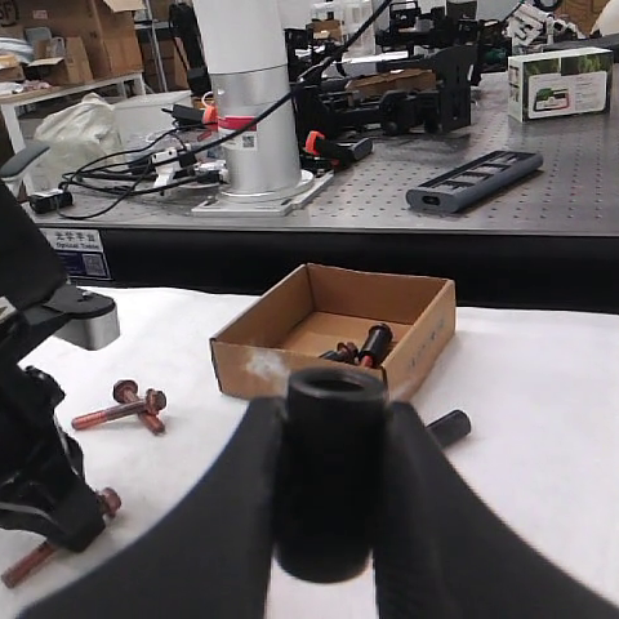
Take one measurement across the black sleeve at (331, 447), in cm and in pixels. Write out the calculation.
True span ≈ 3.8 cm
Edge pixels: (318, 583), (340, 364)
Span in the image = √((340 − 318)² + (583 − 364)²) = 220 px
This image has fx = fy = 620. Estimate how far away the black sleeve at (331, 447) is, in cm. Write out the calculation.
Depth = focal length × true span / span in the image = 620 × 3.8 / 220 = 10.7 cm
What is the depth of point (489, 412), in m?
0.445
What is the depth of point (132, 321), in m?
0.648
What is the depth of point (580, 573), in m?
0.318
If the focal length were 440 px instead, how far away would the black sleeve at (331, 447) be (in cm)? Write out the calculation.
Depth = focal length × true span / span in the image = 440 × 3.8 / 220 = 7.6 cm
